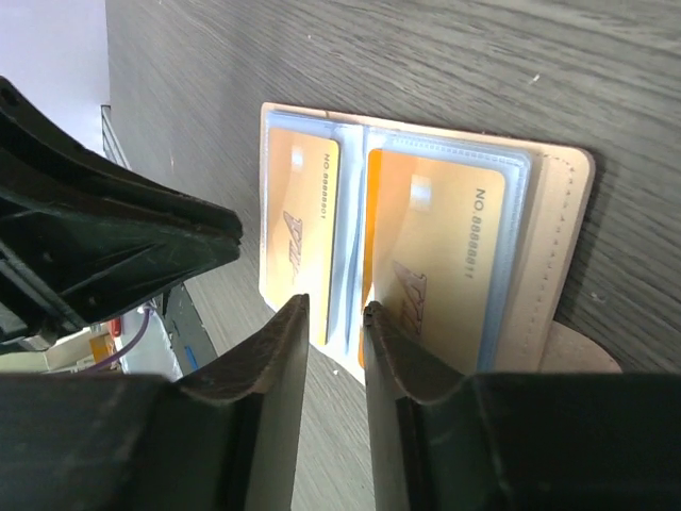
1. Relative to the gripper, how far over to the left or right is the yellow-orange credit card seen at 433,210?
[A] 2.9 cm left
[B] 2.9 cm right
B
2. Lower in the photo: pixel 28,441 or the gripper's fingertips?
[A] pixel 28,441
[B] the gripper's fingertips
A
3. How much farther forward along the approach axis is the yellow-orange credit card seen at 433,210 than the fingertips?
0.5 cm.
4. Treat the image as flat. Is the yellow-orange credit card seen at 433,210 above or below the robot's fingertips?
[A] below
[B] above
B
